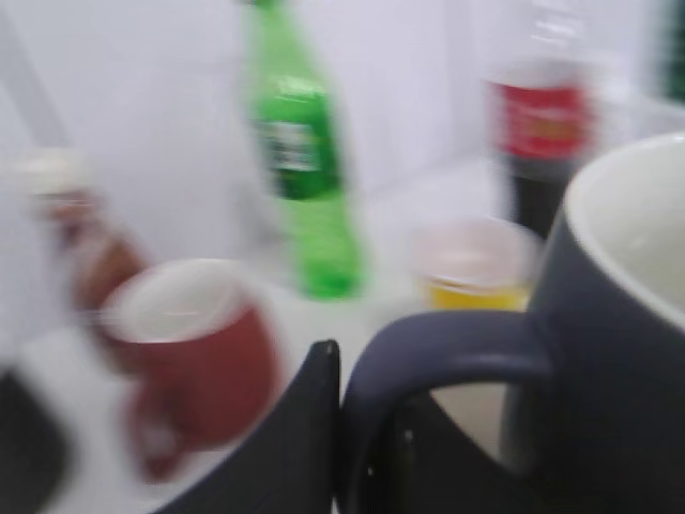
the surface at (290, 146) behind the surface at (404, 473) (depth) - 11.1 inches
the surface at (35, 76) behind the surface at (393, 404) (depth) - 10.8 inches
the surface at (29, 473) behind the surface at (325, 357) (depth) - 6.7 inches
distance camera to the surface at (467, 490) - 2.6 inches
